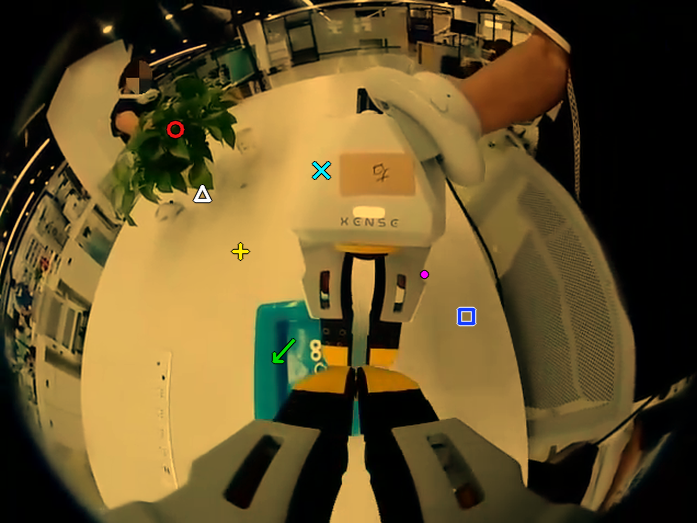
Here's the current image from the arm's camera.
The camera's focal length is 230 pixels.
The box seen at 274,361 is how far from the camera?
28.5cm
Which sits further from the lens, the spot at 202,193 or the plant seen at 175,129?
the spot at 202,193
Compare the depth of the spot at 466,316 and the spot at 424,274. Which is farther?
the spot at 424,274
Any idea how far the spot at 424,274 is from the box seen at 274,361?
25.1cm
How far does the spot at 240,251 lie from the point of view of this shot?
41.5cm
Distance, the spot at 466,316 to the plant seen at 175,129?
60.2cm
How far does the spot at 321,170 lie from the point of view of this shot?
7.6cm
